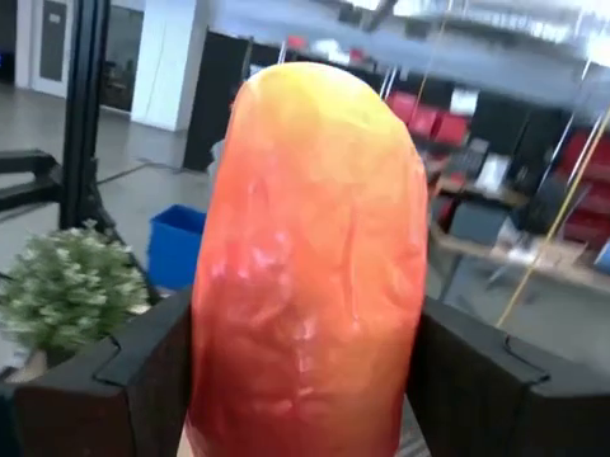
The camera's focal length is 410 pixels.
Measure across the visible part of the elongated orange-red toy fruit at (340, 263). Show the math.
Actual span: about 5.0 cm
Endpoints: (199, 257), (425, 267)
Apparent span = sqrt((425 - 199)^2 + (267 - 257)^2) = 226 px
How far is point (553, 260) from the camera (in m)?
2.182
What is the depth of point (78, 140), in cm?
57.7
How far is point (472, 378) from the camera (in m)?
0.068
